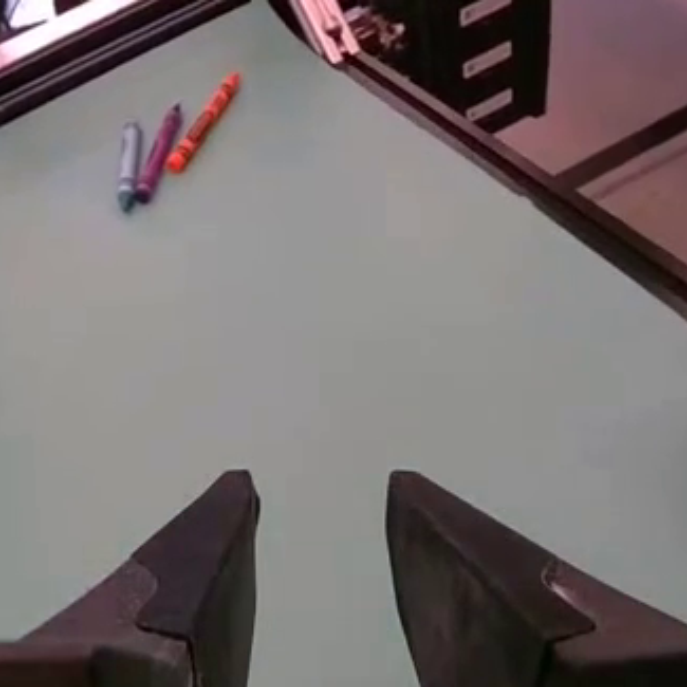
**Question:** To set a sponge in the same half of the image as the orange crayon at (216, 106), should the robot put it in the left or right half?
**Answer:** Left.

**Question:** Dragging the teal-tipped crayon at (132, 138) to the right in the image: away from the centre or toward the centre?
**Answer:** Toward the centre.

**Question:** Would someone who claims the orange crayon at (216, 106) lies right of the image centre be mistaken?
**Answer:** Yes.

